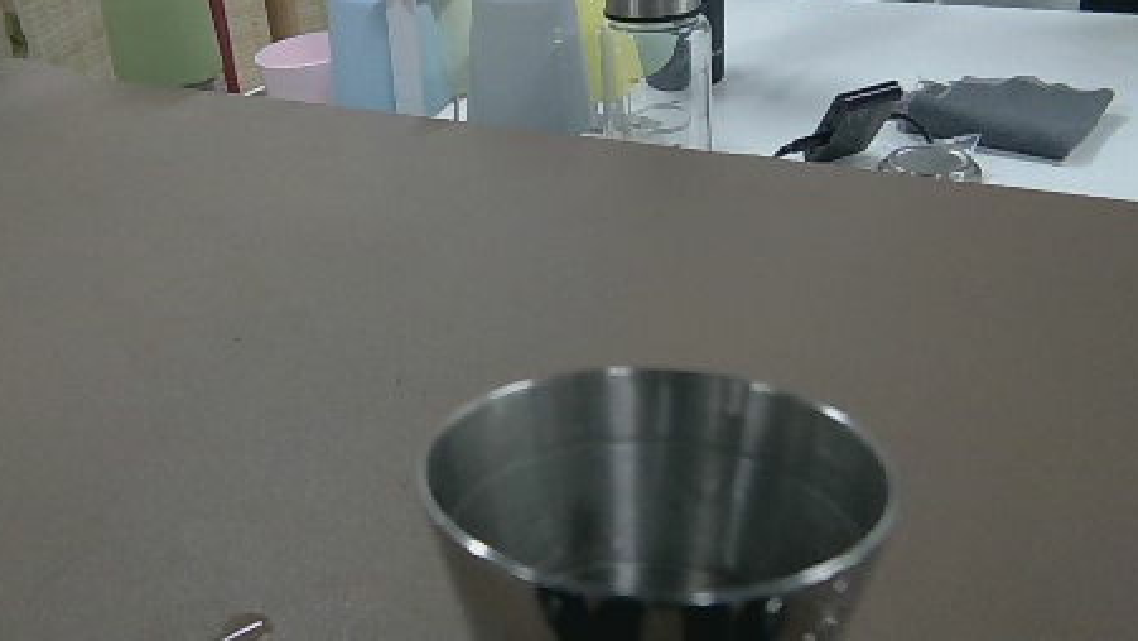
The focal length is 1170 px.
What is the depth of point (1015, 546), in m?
0.300
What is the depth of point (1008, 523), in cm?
30.8
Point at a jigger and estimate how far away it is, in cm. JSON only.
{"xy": [662, 538], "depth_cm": 17.6}
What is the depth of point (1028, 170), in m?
0.773
